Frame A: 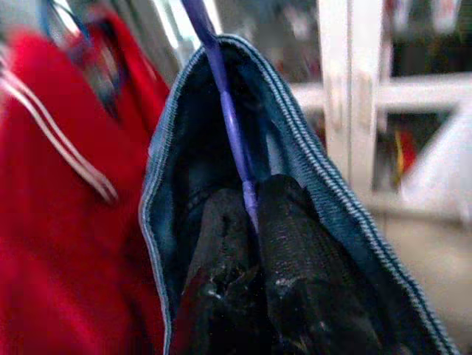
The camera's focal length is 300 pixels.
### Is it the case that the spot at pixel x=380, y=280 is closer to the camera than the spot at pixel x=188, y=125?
yes

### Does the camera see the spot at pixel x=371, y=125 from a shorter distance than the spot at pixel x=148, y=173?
no

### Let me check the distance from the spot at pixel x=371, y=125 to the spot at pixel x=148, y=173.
785 mm

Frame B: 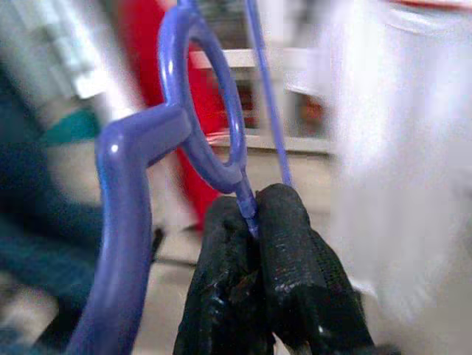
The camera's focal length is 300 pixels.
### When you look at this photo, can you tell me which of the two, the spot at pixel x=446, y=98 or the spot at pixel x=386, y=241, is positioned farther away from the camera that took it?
the spot at pixel x=386, y=241

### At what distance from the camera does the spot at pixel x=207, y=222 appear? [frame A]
77 mm

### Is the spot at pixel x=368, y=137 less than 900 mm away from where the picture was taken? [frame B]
yes

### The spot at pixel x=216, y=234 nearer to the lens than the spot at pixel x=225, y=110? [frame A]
yes

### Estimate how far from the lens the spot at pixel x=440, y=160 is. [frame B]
472 mm

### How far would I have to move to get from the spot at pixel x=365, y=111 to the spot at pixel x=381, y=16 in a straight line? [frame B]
160 mm

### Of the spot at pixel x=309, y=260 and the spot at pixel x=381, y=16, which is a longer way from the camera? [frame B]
the spot at pixel x=381, y=16

